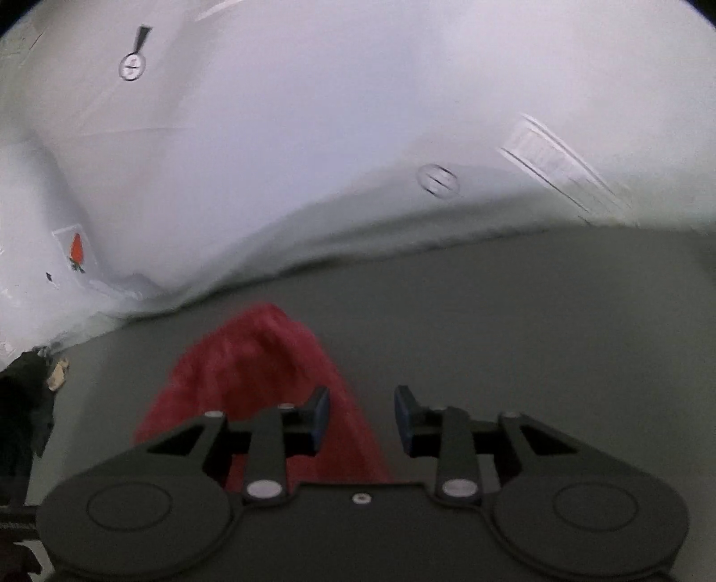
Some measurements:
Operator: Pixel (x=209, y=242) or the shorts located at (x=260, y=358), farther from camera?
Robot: pixel (x=209, y=242)
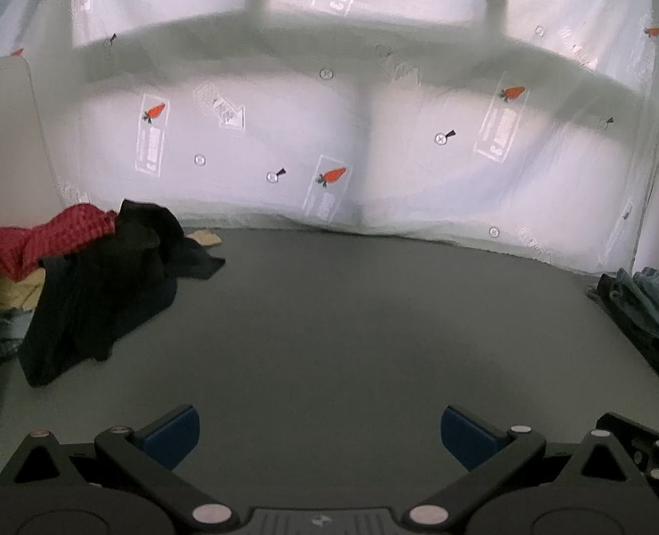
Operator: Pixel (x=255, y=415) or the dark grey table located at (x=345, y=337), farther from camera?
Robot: dark grey table located at (x=345, y=337)
